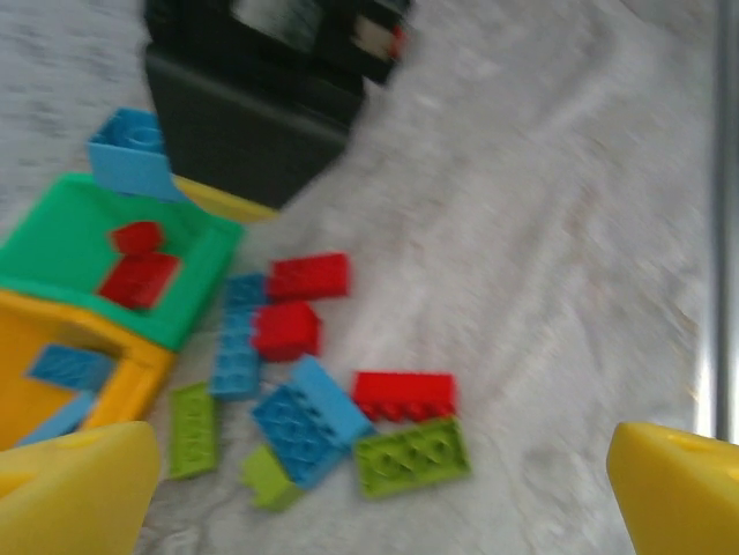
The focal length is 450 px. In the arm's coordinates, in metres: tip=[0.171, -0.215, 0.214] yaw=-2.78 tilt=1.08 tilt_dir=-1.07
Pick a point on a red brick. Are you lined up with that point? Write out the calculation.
Red brick: at (403, 393)
Going straight down, the gripper lands at: (473, 541)
Offset right in the picture ≈ -0.030 m
Offset up in the picture ≈ 0.077 m
Picture right, in the arm's axes = (cos(yaw), sin(yaw)) = (cos(-2.78), sin(-2.78)) = (-0.935, -0.354)
Picture up, in the arm's axes = (-sin(yaw), cos(yaw)) = (0.354, -0.935)
Move = offset right * picture right + offset up * picture up = -0.030 * (-0.935, -0.354) + 0.077 * (0.354, -0.935) = (0.055, -0.061) m
New position = tip + move = (0.171, -0.215) + (0.055, -0.061) = (0.226, -0.276) m
Length of the move = sqrt(0.055^2 + (-0.061)^2) = 0.082 m
Lined up (within 0.02 m)? 0.082 >= 0.02, so no
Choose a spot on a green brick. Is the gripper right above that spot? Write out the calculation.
Green brick: at (411, 453)
Going straight down, the gripper lands at: (473, 541)
Offset right in the picture ≈ -0.029 m
Offset up in the picture ≈ 0.044 m
Picture right, in the arm's axes = (cos(yaw), sin(yaw)) = (cos(-2.78), sin(-2.78)) = (-0.935, -0.354)
Picture up, in the arm's axes = (-sin(yaw), cos(yaw)) = (0.354, -0.935)
Move = offset right * picture right + offset up * picture up = -0.029 * (-0.935, -0.354) + 0.044 * (0.354, -0.935) = (0.043, -0.031) m
New position = tip + move = (0.171, -0.215) + (0.043, -0.031) = (0.214, -0.246) m
Length of the move = sqrt(0.043^2 + (-0.031)^2) = 0.053 m
Lined up (within 0.02 m)? 0.053 >= 0.02, so no
